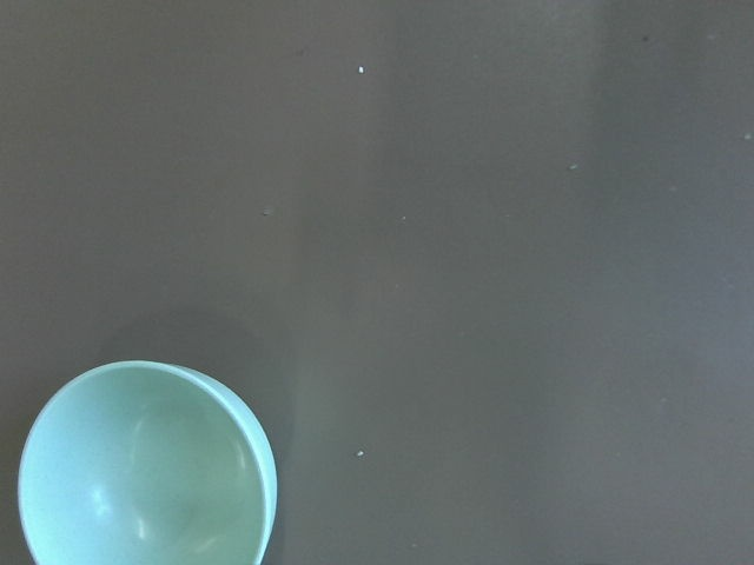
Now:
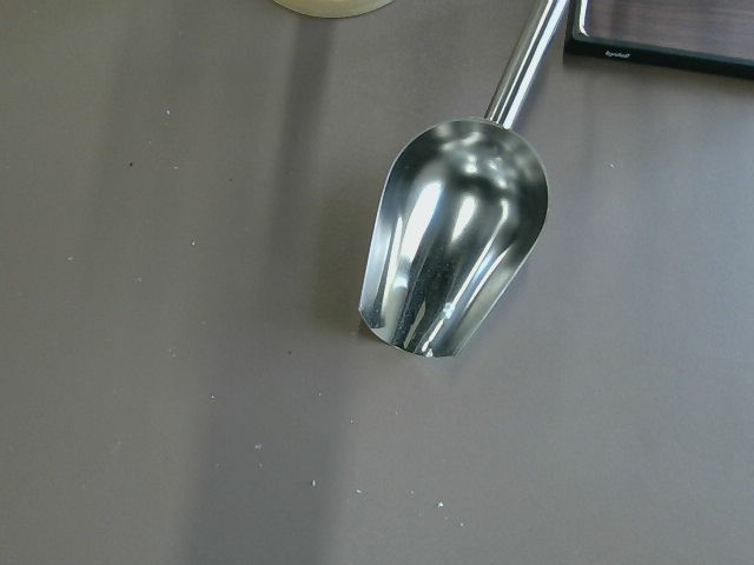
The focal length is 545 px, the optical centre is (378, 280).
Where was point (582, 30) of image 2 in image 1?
out of view
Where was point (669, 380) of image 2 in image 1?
out of view
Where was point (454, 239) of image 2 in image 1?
out of view
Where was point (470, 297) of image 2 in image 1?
out of view
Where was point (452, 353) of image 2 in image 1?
out of view
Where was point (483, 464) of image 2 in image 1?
out of view
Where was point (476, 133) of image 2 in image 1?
out of view
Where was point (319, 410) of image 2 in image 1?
out of view
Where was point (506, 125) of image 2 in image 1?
out of view
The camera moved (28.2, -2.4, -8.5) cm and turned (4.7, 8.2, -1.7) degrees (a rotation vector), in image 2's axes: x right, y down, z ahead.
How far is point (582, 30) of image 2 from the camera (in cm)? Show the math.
Match in image 1: out of view, so can't triangulate
Depth by eye: about 37.5 cm
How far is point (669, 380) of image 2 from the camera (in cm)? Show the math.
Match in image 1: out of view, so can't triangulate
Depth by eye: about 35.3 cm
